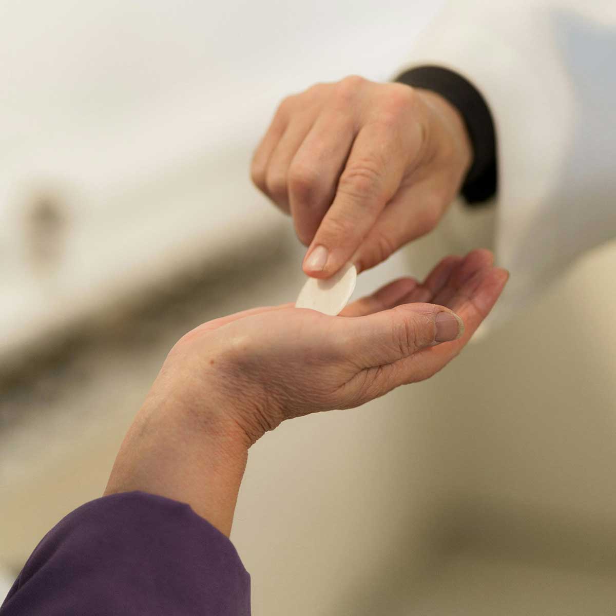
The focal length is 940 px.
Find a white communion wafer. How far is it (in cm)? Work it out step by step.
Position in the image: (329, 291)
Endpoints: (295, 307), (357, 276)
Apparent size = sqrt((357 - 295)**2 + (307 - 276)**2) = 69 px
Physical size ~ 3.0 cm
Depth = focal length * physical size / apparent size = 940 * 3.0 / 69 = 40.9 cm
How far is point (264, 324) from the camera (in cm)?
34.7
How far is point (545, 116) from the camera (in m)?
0.477
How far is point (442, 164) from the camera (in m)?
0.481
